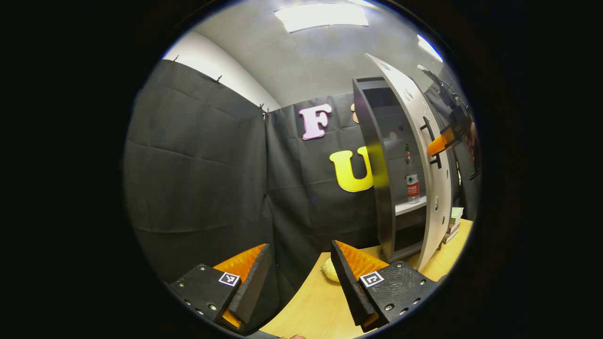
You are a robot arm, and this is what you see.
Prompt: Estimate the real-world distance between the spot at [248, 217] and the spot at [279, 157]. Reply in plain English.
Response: Approximately 579 millimetres.

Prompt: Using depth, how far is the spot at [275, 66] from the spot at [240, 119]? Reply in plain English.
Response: Best guess: 1677 millimetres.

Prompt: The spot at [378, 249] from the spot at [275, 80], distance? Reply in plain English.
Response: Best guess: 3037 millimetres.

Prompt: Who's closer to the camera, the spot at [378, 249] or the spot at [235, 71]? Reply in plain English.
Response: The nearer one is the spot at [378, 249].

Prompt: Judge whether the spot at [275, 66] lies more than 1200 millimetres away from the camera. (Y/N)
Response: Y

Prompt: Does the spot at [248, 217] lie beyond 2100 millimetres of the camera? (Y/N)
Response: N

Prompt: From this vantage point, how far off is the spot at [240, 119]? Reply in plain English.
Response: It's 1129 millimetres away.

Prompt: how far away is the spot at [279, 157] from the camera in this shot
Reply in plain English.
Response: The depth is 1185 millimetres.

